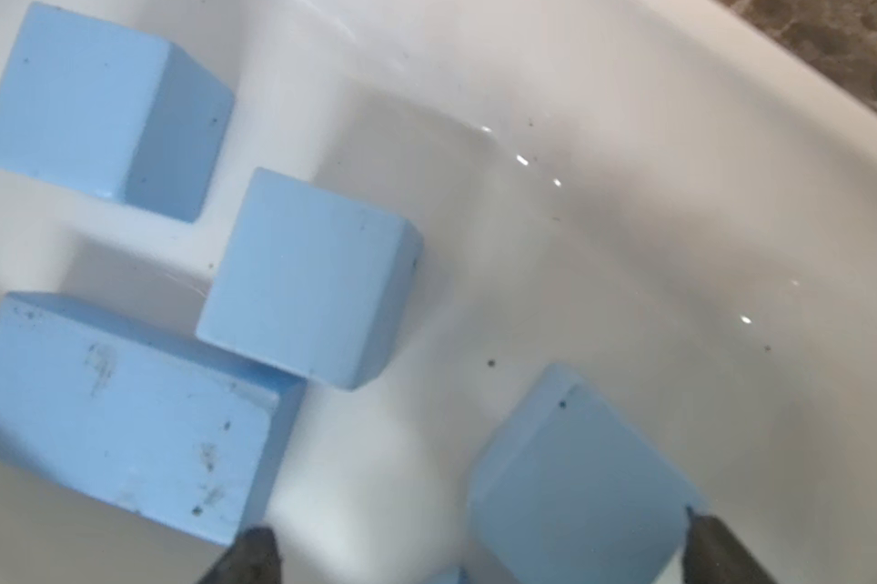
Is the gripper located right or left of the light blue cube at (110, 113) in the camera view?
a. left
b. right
b. right
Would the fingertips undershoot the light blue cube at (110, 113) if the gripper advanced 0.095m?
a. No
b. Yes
a. No
